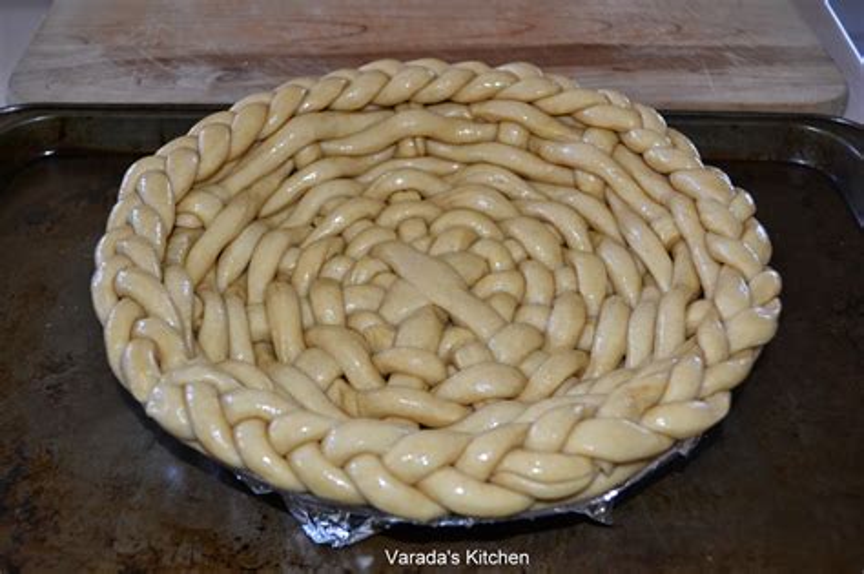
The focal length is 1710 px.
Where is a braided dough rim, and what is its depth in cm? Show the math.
Position in the image: (469, 449)
Edge pixels: (92, 290), (775, 301)
Size in pixels = √((775 - 92)² + (301 - 290)²) = 683 px
Real size ≈ 30.0 cm
Distance from the camera = focal length × real size / size in pixels = 1710 × 30.0 / 683 = 75.1 cm
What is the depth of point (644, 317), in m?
0.79
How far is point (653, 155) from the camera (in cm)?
84.8
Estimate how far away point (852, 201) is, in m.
0.93
